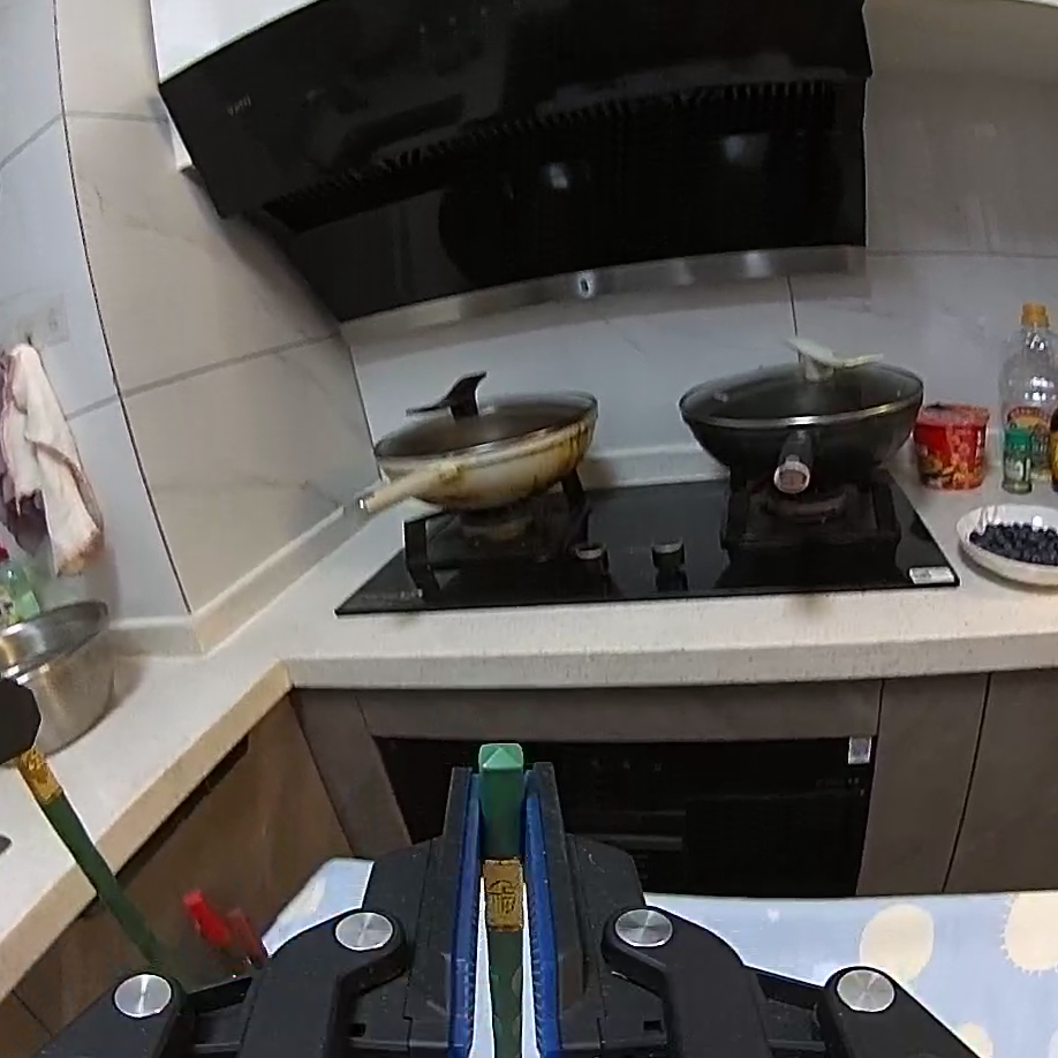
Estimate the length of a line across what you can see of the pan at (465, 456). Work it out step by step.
True size ≈ 30.2 cm
Opposite edges: (376, 445), (593, 438)
Apparent size = √((593 − 376)² + (445 − 438)²) = 217 px
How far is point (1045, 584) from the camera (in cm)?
60.5
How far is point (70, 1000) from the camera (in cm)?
49.9
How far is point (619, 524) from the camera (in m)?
1.00
